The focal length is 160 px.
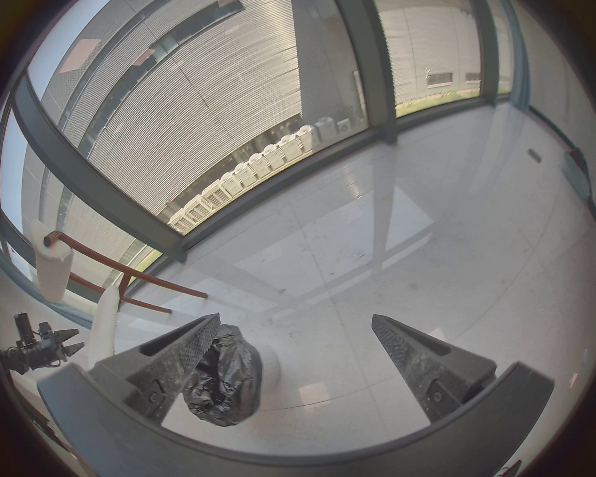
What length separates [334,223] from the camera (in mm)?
614

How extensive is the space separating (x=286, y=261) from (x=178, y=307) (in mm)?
733

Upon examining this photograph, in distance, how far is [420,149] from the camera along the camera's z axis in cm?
60.7

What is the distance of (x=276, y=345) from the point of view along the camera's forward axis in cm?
48.2

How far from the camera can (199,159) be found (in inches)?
25.81

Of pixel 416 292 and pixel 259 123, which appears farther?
pixel 259 123

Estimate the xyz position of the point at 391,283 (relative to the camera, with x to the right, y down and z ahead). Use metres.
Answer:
(0.288, 0.132, 0.434)

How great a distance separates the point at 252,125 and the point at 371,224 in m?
0.67

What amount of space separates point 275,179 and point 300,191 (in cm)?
16.0

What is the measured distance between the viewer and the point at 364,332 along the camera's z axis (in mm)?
401

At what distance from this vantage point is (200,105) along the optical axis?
0.48 meters

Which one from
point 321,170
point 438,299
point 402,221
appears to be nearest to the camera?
point 438,299

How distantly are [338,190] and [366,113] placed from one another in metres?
0.50

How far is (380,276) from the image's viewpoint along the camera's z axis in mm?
457

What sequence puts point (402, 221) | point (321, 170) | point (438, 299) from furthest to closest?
1. point (321, 170)
2. point (402, 221)
3. point (438, 299)

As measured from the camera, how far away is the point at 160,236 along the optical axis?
79.0 centimetres

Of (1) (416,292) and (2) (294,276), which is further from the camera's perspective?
(2) (294,276)

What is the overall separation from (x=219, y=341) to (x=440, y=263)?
0.65 meters

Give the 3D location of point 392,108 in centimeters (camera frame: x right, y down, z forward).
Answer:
(45.9, -62.5, 56.1)

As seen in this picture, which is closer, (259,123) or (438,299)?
(438,299)

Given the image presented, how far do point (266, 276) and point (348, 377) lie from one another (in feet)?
1.48

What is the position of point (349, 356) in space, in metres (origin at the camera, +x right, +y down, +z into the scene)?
(0.152, 0.335, 0.384)

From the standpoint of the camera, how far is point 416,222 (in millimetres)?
479
